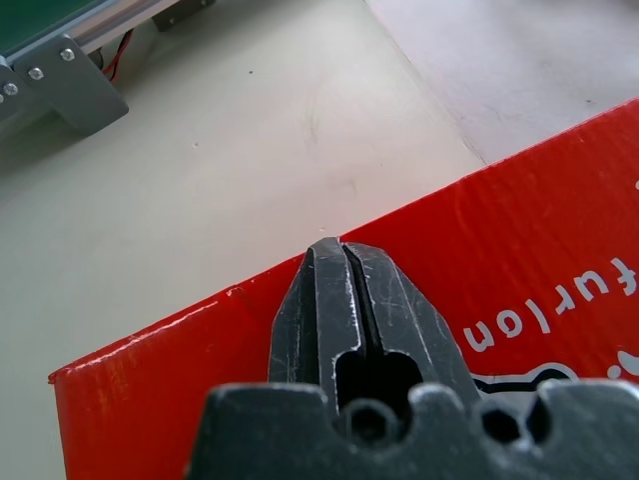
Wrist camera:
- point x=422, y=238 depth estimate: 11.1 centimetres
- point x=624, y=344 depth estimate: 9.7 centimetres
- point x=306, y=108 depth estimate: 22.0 centimetres
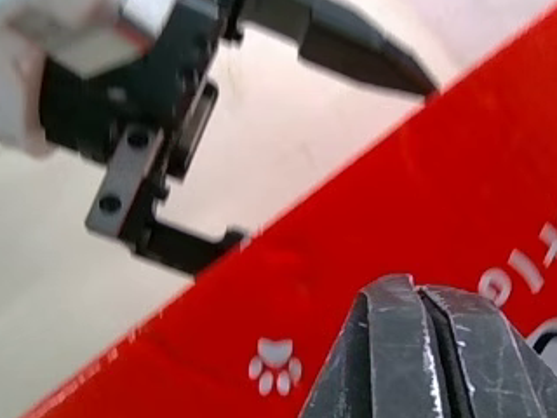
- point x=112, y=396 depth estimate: 14.9 centimetres
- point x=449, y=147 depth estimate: 14.8 centimetres
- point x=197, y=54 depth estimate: 20.8 centimetres
